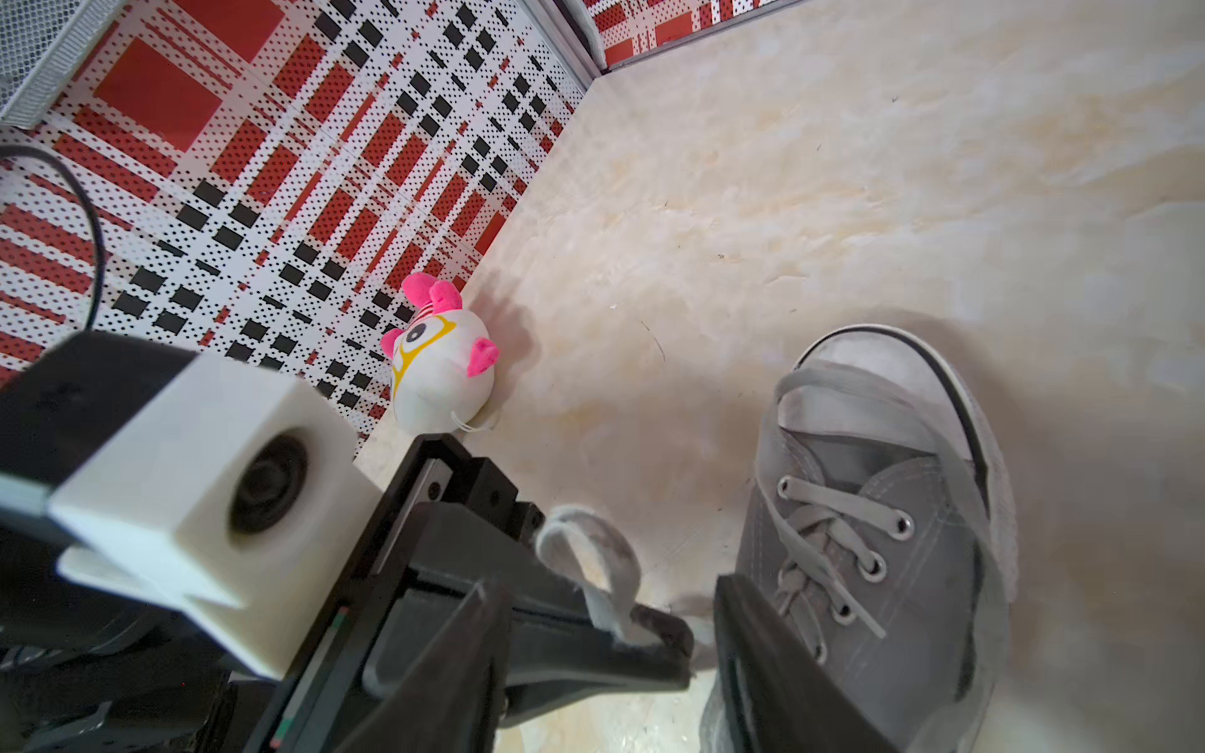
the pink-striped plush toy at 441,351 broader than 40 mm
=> Yes.
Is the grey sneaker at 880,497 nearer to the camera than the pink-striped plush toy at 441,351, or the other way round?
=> I'd say the grey sneaker.
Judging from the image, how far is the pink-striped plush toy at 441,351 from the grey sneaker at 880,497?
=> My estimate is 344 mm.
